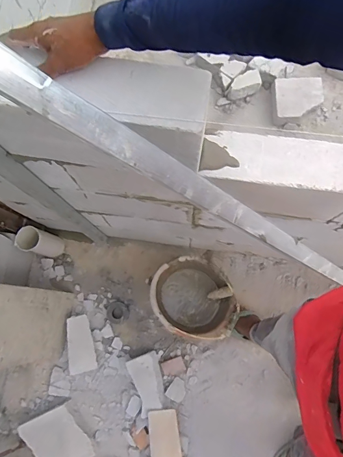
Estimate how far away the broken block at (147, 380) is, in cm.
129.5
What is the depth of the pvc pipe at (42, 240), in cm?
133.0
